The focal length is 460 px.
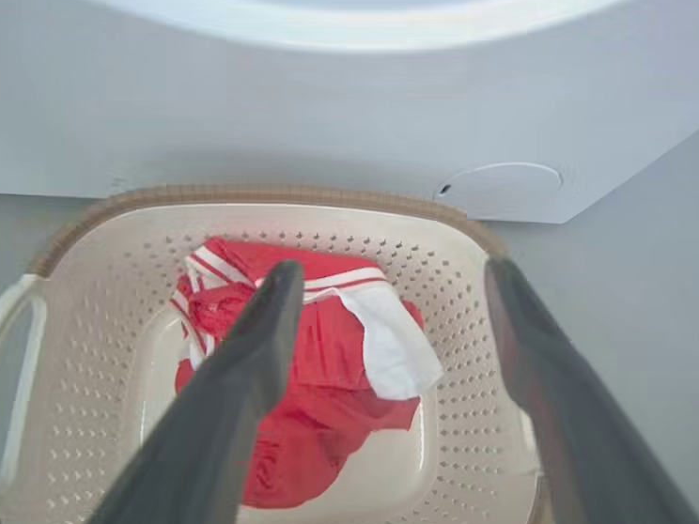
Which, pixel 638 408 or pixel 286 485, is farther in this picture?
pixel 638 408

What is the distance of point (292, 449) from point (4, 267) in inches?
11.60

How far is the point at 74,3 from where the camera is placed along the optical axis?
0.230m

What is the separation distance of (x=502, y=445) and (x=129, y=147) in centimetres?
33.2

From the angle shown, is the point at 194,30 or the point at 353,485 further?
the point at 353,485

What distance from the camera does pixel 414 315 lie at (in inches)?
15.54

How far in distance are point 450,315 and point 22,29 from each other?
327mm

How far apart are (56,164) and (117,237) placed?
0.106 metres

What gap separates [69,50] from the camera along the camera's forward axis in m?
0.259

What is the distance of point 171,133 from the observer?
12.98 inches

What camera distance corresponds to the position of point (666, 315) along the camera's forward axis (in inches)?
19.53

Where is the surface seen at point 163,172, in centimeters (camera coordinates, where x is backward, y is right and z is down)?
(-37.6, -14.3, -7.0)

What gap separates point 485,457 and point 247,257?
22.0 centimetres

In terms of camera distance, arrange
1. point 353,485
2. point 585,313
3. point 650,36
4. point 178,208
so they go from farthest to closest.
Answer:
point 585,313
point 353,485
point 178,208
point 650,36

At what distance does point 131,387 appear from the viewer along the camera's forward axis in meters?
0.392

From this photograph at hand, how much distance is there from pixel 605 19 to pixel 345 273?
0.236 metres

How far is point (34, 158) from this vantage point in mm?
362

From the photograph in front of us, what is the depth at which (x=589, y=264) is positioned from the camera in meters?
0.507

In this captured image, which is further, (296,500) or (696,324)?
(696,324)

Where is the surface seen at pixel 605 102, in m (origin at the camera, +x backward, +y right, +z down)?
(-0.288, 0.170, -0.106)

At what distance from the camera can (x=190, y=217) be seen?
0.323 m

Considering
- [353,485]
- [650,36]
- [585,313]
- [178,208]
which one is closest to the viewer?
[650,36]

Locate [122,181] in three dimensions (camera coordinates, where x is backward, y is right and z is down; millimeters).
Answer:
(-391, -181, -65)
